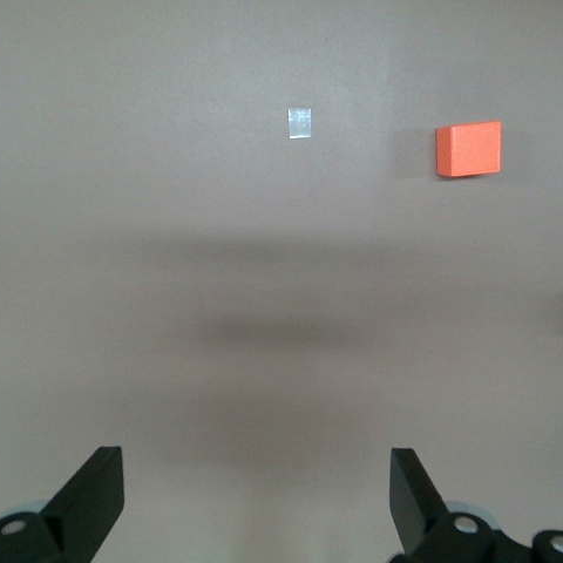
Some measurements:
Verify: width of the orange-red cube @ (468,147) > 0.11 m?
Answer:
No
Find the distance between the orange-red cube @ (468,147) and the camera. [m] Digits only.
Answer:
0.450
